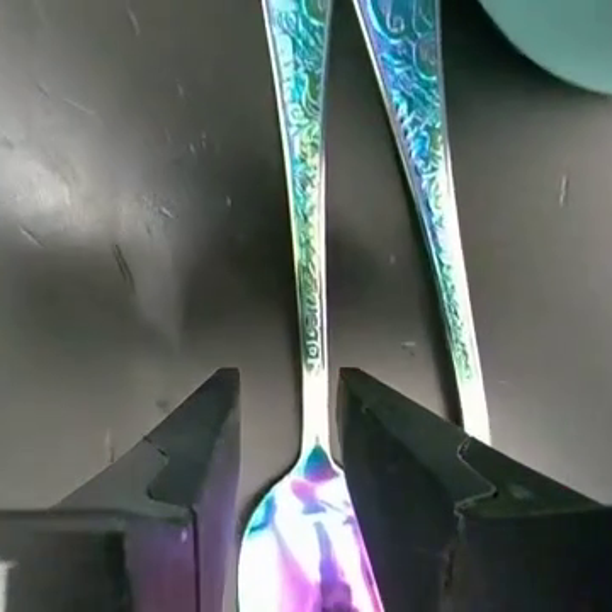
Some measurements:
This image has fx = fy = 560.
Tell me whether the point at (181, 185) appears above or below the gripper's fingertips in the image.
Above

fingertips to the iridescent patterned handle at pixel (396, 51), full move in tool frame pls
0.9 inches to the right / 2.5 inches up / 1.4 inches forward

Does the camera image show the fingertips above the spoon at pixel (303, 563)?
Yes

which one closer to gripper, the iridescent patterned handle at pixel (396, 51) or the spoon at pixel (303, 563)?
The spoon

